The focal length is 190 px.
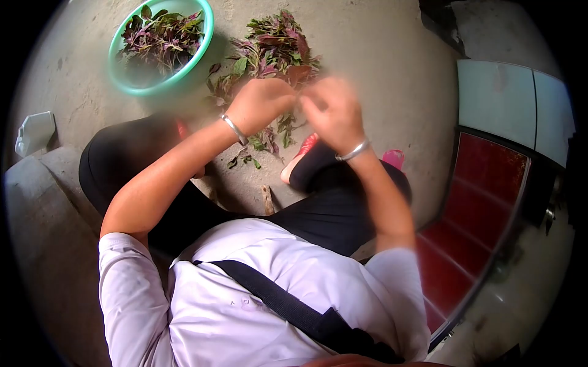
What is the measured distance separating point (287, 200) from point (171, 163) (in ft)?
1.97

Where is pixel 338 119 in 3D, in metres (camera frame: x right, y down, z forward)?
(0.059, -0.079, 0.228)

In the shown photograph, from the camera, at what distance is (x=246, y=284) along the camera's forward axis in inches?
6.76

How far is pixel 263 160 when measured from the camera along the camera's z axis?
0.67 metres

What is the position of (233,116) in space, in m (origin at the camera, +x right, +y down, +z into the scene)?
(-0.072, -0.079, 0.211)

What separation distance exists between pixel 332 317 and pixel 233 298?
3.82 inches

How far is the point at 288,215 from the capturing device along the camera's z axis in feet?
1.44

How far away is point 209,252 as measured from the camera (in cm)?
24.8

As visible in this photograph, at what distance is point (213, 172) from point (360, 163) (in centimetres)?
52.7

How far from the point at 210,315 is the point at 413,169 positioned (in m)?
1.21

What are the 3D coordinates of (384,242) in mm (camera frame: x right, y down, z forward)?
(171, 114, 306)

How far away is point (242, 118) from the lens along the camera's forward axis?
0.693ft

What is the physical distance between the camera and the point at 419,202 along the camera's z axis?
1.10 metres

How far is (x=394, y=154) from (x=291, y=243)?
0.79m

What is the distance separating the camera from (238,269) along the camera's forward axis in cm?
19.2

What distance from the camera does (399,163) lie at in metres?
0.87

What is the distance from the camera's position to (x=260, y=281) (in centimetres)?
18.2
